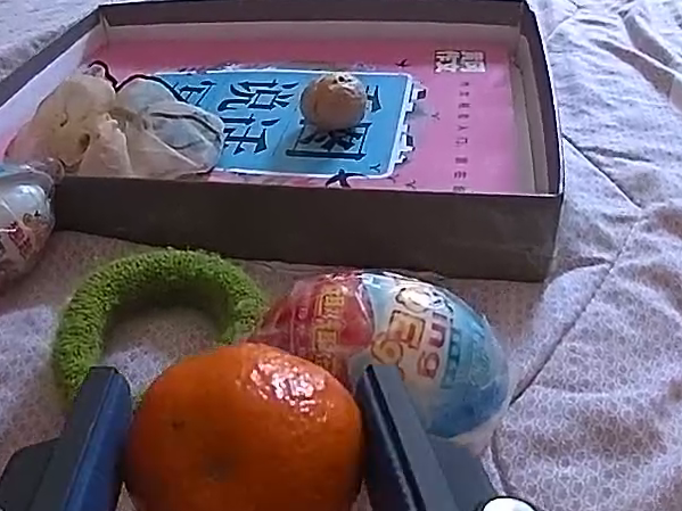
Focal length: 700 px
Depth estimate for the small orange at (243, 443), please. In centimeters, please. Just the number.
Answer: 9.8
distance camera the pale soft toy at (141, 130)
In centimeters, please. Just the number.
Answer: 32.4
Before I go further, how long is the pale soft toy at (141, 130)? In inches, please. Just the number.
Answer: 3.6
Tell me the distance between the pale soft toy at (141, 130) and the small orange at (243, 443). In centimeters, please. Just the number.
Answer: 24.1
